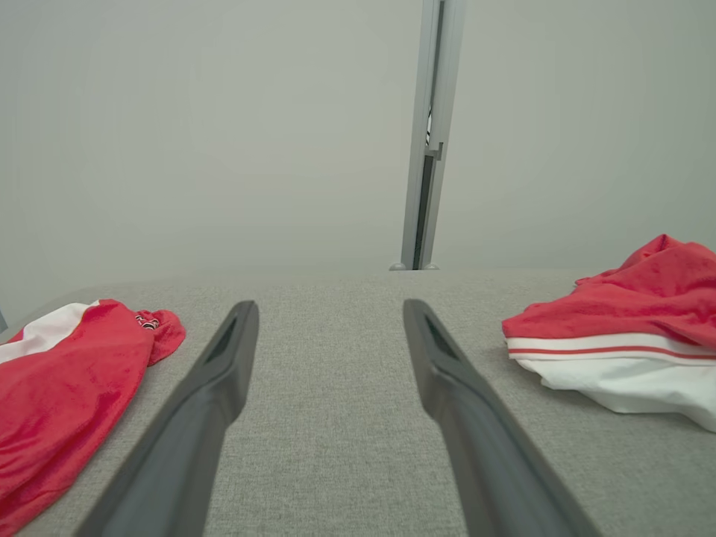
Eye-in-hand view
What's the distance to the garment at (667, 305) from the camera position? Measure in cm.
28.3

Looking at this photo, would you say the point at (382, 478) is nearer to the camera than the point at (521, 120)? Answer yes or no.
yes

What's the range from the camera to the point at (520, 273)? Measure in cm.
51.1

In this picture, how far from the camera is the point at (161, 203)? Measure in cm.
73.0

